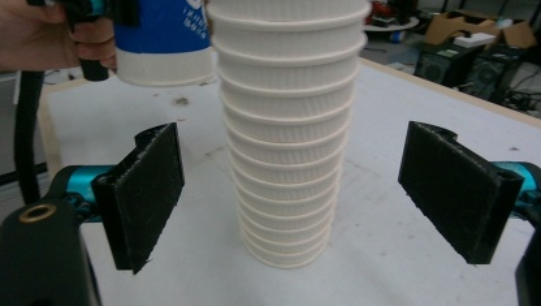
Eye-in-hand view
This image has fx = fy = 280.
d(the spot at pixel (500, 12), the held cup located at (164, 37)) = 370 centimeters
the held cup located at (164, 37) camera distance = 20 centimeters
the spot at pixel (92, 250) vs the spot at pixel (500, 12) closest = the spot at pixel (92, 250)
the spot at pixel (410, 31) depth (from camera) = 322 centimeters
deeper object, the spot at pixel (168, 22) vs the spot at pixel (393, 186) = the spot at pixel (393, 186)
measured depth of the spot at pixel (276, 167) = 16 centimeters
